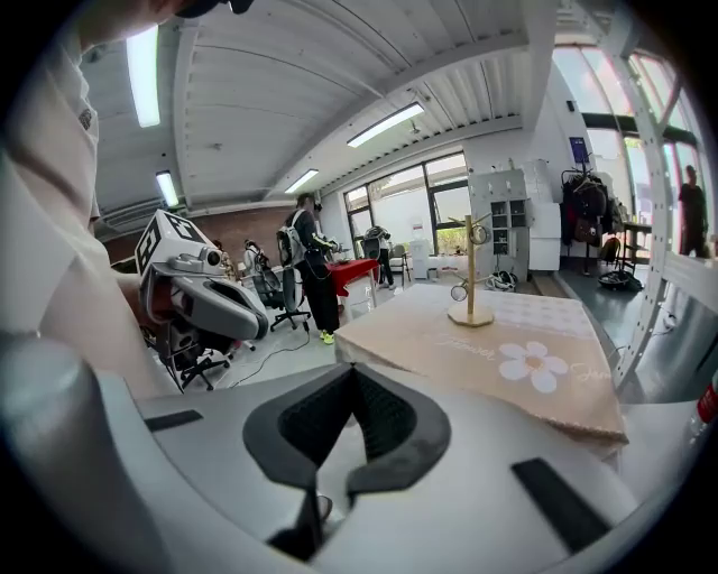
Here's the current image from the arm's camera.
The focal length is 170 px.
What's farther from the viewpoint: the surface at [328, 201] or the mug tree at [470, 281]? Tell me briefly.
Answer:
Probably the surface at [328, 201].
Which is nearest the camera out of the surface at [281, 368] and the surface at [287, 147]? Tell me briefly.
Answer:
The closer one is the surface at [281, 368].
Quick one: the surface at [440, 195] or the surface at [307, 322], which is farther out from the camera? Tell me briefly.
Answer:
The surface at [440, 195] is deeper.
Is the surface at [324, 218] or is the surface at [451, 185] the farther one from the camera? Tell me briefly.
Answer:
The surface at [324, 218] is further away.
